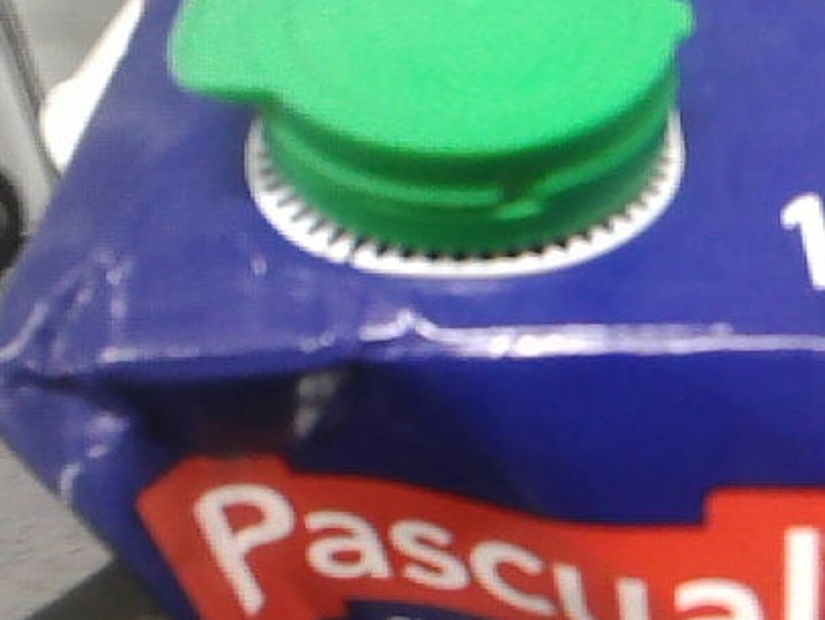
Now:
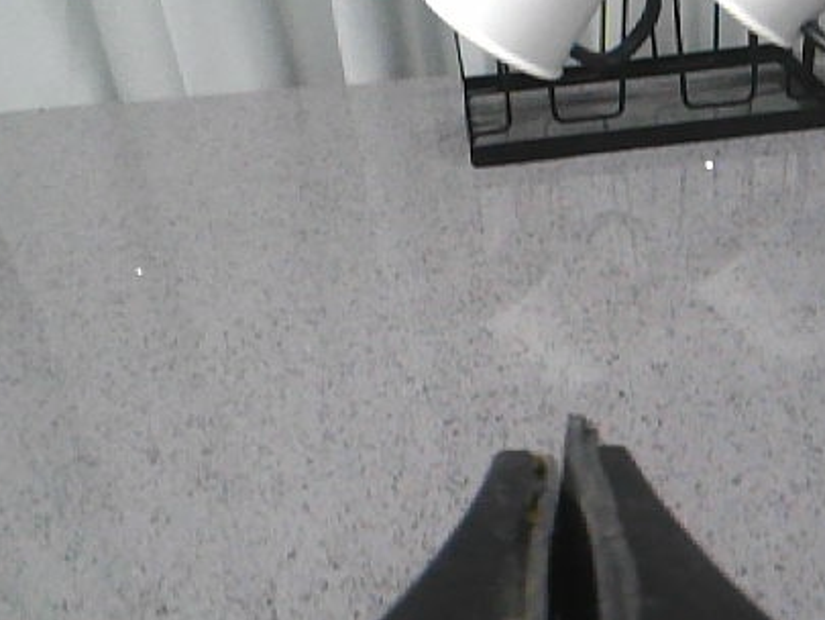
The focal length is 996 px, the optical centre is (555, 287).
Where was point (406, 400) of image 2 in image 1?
out of view
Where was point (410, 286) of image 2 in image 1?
out of view
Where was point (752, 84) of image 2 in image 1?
hidden
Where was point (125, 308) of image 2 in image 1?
out of view
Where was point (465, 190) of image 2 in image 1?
out of view
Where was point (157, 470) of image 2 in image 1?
out of view
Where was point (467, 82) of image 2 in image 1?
out of view
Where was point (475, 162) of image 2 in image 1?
out of view
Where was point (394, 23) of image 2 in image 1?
out of view
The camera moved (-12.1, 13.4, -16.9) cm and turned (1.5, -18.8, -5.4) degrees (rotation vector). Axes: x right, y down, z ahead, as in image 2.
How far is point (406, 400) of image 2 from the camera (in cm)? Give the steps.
Match in image 1: out of view, so can't triangulate
Depth ≈ 39.8 cm
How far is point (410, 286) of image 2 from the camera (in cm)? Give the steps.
Match in image 1: out of view, so can't triangulate
Depth ≈ 48.0 cm
